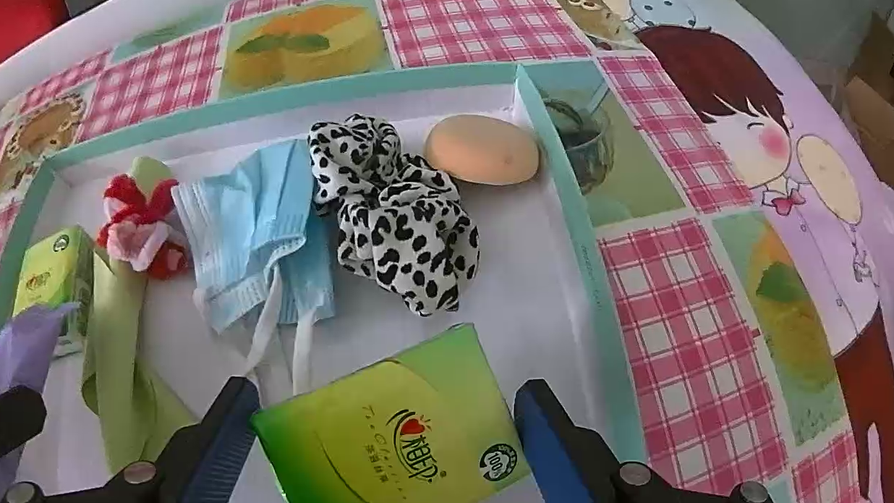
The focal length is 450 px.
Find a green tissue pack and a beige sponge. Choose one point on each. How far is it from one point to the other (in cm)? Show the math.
Green tissue pack: at (393, 454), depth ~ 10.0 cm
Beige sponge: at (483, 150), depth ~ 17.0 cm
Offset across the image ~ 9.9 cm
Depth offset = 17.0 - 10.0 = 7.0 cm
Distance = sqrt(offset across the image**2 + depth offset**2) = sqrt(9.9**2 + 7.0**2) = 12.1 cm
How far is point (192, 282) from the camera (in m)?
0.187
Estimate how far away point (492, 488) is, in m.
0.101
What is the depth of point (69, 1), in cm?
31.2
